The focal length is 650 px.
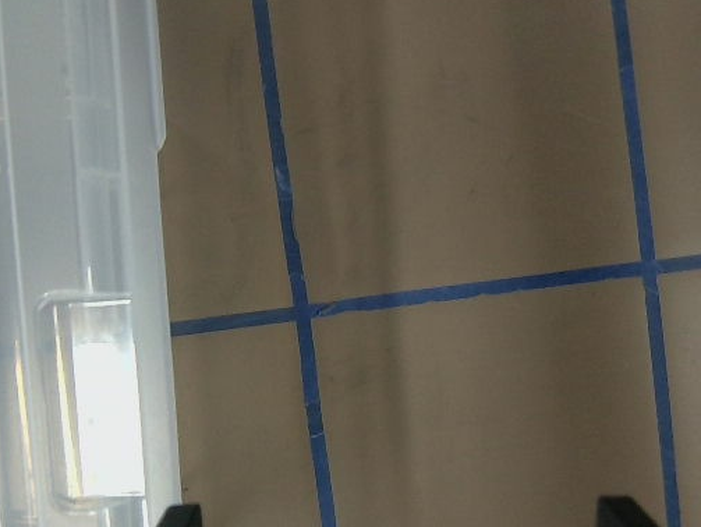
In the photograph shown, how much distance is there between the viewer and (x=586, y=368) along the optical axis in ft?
1.449

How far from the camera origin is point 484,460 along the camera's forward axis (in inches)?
17.33

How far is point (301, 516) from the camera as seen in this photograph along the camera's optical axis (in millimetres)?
436

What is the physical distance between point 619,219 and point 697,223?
0.178 feet

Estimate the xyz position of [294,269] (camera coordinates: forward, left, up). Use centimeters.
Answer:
(43.2, 3.7, -0.4)

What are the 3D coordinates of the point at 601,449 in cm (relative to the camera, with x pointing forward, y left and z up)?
(44.3, -17.2, -12.8)

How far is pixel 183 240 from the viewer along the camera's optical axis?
1.408 feet

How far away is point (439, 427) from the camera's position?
0.438m

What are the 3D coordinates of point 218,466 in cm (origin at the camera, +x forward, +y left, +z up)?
(43.3, 8.9, -13.7)

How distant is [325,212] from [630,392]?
0.242 metres

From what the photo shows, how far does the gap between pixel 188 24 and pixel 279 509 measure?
0.328 m

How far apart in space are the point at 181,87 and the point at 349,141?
0.115m

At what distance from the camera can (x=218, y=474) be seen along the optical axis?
1.421 feet

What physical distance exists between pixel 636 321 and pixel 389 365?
0.171 meters

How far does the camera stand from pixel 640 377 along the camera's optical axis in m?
0.443

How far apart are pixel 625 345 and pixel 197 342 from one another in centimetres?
29.0

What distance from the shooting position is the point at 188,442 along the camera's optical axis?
0.432m

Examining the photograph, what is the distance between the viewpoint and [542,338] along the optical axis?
44.0 centimetres
